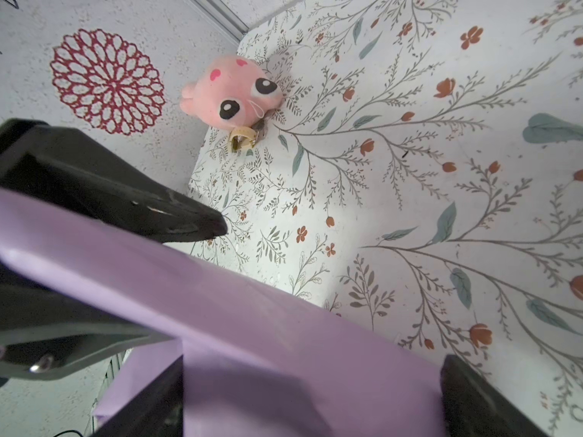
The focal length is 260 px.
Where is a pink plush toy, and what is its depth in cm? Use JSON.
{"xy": [230, 98], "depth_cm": 33.9}
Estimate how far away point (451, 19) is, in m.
0.216
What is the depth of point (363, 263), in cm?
21.2
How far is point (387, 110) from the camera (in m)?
0.237
